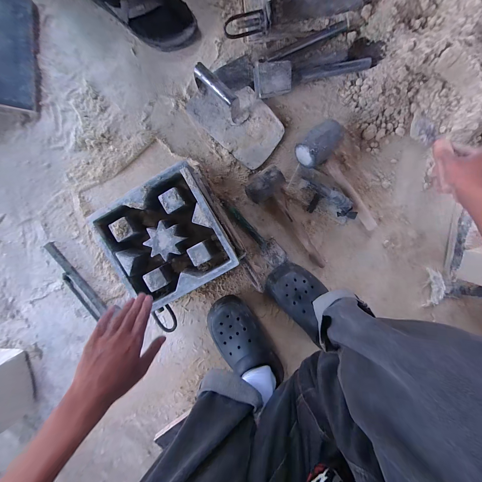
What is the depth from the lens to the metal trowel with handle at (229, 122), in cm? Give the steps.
Edges: (194, 68), (279, 144)
Actual size across the line of sight ≈ 25.9 cm
Size in the image = √((279 − 194)² + (144 − 68)²) = 114 px
Focal length ≈ 210 px
Depth = focal length × actual size ÷ size in the image = 210 × 25.9 ÷ 114 = 47.7 cm
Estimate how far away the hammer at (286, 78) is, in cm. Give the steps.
Edges: (253, 76), (370, 67)
Actual size across the line of sight ≈ 25.9 cm
Size in the image = √((370 − 253)² + (76 − 67)²) = 117 px
Depth = focal length × actual size ÷ size in the image = 210 × 25.9 ÷ 117 = 46.5 cm
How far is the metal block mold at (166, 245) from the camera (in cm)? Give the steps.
Edges: (118, 277), (224, 213)
Actual size across the line of sight ≈ 28.1 cm
Size in the image = √((224 − 118)² + (277 − 213)²) = 124 px
Depth = focal length × actual size ÷ size in the image = 210 × 28.1 ÷ 124 = 47.6 cm
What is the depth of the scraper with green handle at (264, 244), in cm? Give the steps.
Edges: (222, 198), (278, 265)
Actual size across the line of sight ≈ 22.5 cm
Size in the image = √((278 − 222)² + (265 − 198)²) = 87 px
Depth = focal length × actual size ÷ size in the image = 210 × 22.5 ÷ 87 = 54.3 cm
